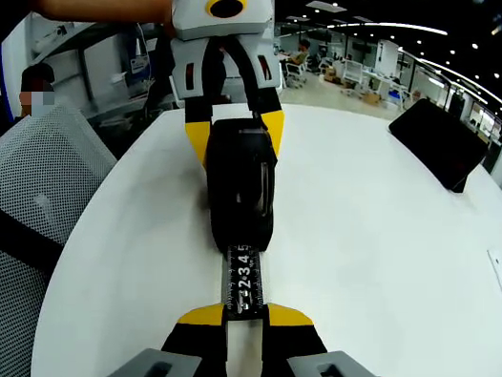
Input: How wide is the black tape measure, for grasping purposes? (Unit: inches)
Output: 0.9
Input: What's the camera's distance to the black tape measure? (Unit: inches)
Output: 4.9
